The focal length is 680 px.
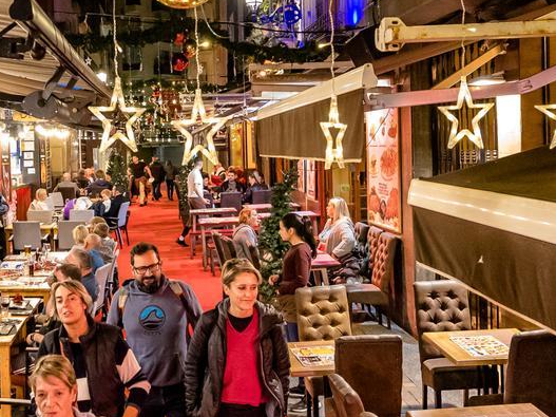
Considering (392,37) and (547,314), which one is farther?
(392,37)

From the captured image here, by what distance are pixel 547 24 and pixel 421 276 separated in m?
6.63

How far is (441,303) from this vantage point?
25.0 ft

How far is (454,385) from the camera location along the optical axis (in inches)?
254

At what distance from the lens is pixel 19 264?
387 inches

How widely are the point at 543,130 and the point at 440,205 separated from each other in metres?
4.50

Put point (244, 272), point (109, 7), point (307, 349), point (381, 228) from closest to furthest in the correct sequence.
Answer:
point (244, 272) → point (307, 349) → point (381, 228) → point (109, 7)

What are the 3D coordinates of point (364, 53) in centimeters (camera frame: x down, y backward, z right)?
(-176, -793, 95)

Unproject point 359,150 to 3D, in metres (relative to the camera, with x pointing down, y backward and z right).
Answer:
(-0.51, -6.09, 0.67)

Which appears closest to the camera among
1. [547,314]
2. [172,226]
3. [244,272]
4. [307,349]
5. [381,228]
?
[547,314]

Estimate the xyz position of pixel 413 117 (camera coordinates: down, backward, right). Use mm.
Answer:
(-1201, -9343, 1718)

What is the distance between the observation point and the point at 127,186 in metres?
27.8

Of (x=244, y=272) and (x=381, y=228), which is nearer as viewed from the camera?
(x=244, y=272)

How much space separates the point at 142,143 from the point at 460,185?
3437 cm

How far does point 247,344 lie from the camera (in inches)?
168

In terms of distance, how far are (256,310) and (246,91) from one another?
1026 cm

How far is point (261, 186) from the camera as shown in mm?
22386

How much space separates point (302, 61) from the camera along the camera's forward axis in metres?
10.4

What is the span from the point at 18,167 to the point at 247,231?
34.3 feet

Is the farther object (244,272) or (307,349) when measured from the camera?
(307,349)

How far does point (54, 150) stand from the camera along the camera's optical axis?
26.7m

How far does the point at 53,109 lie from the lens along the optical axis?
962 cm

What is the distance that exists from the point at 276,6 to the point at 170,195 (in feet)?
75.1
